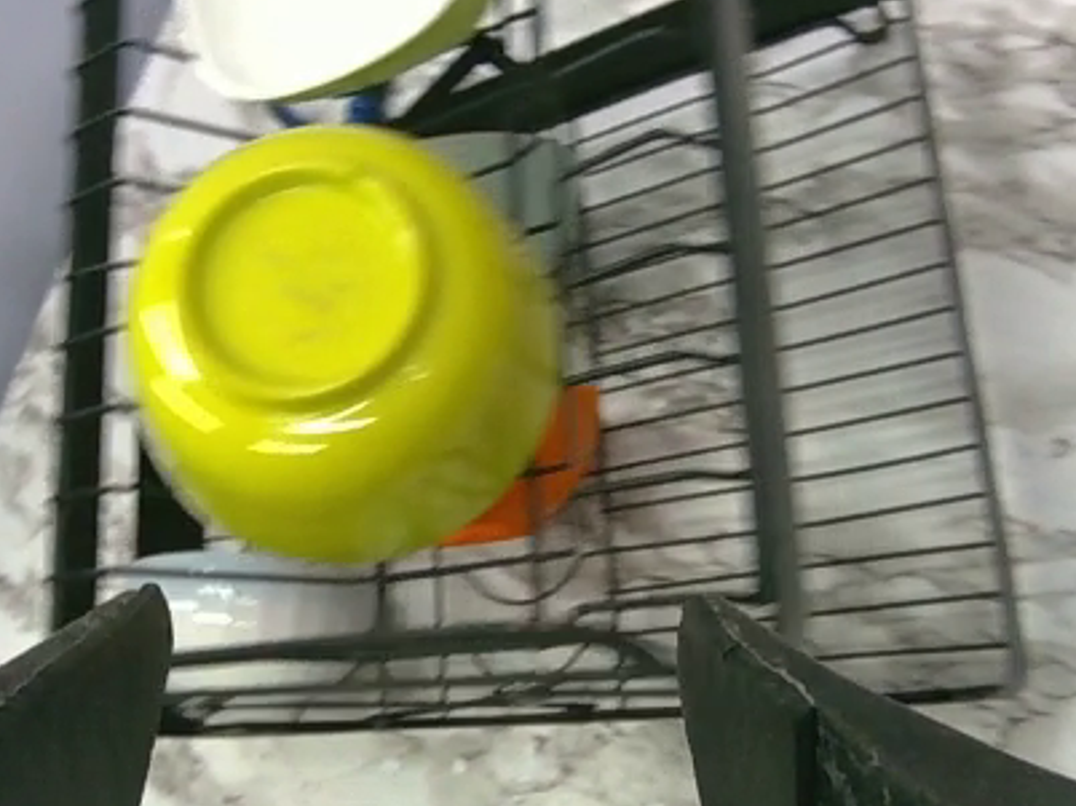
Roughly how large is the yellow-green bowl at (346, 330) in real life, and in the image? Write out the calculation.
Actual span ≈ 10.3 cm
Edge pixels: (206, 170), (464, 522)
Span in the image = √((464 − 206)² + (522 − 170)²) = 436 px
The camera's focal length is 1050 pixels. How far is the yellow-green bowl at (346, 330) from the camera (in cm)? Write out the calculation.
Depth = focal length × actual span / span in the image = 1050 × 10.3 / 436 = 24.8 cm
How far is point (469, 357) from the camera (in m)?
0.228
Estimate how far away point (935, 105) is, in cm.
42.6
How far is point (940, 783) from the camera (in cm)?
7.9
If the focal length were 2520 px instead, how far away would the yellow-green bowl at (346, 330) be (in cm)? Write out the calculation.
Depth = focal length × actual span / span in the image = 2520 × 10.3 / 436 = 59.5 cm
